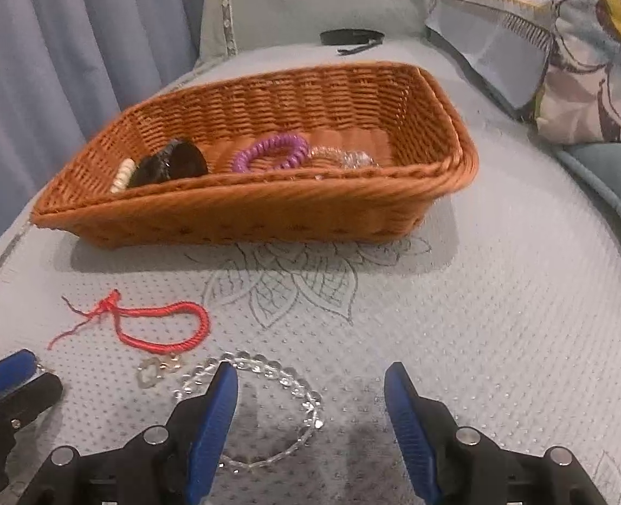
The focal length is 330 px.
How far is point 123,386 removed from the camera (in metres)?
0.14

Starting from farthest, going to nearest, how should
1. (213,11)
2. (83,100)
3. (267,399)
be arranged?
(213,11) → (83,100) → (267,399)

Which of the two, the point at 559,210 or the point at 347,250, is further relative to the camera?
the point at 559,210

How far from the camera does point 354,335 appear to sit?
0.494ft

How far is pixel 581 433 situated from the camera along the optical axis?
0.329 ft

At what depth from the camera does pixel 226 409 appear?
3.69 inches

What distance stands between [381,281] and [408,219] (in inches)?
1.39

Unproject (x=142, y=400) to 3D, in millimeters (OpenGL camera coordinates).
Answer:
(-83, -70, -137)

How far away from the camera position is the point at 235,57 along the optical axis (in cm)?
86.5

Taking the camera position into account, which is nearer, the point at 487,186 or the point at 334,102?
the point at 487,186

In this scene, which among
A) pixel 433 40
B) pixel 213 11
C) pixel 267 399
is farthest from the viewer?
pixel 213 11

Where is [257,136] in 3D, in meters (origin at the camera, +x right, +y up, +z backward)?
(-0.048, 0.107, -0.292)

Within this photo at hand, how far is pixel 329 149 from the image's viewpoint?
0.23 m

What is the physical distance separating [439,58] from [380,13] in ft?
1.21

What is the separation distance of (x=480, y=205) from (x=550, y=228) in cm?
5.7

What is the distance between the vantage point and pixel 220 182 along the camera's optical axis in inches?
5.77

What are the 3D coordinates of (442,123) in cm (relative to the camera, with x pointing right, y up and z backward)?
(7.0, 7.2, -16.2)

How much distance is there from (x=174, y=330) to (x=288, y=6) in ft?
3.53

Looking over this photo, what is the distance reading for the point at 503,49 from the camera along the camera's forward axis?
1.235ft

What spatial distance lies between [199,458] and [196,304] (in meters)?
0.11

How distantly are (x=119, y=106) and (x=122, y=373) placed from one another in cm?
82.2

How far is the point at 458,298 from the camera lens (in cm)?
16.0

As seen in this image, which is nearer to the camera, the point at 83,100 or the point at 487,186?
the point at 487,186
